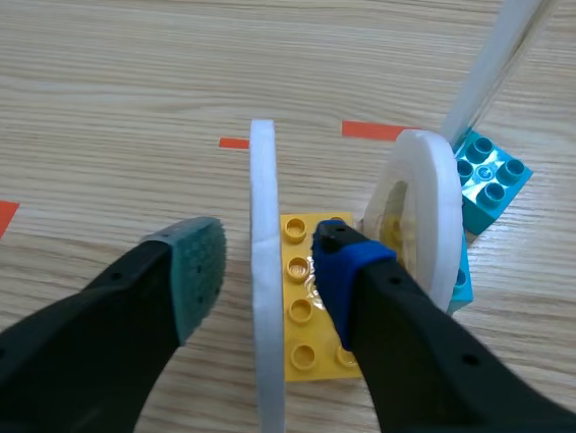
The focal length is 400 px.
checking depth order, the spot at pixel (543, 226) or the spot at pixel (347, 392) nearer the camera?
Answer: The spot at pixel (347, 392).
checking depth order, the spot at pixel (385, 44) or the teal brick located at (492, 178) nearer the camera?
Answer: The teal brick located at (492, 178).
checking depth order, the spot at pixel (236, 69) or the spot at pixel (197, 354) nearer the camera?
Answer: The spot at pixel (197, 354).
checking depth order, the spot at pixel (376, 138) or the yellow brick located at (307, 317) nearer the camera?
Answer: The yellow brick located at (307, 317).
Estimate the camera's range to the spot at pixel (290, 271). Report lengths in mm.
Answer: Roughly 162 mm.
Distance from the yellow brick located at (307, 317) to the spot at pixel (385, 44) in mm?
Answer: Roughly 164 mm.
Could you work out the distance between the spot at pixel (197, 354) and the teal brick located at (492, 178) in mm?
Answer: Roughly 143 mm.
Between the spot at pixel (290, 271) and the spot at pixel (376, 138), what's the distance in mm?
Answer: Roughly 86 mm.
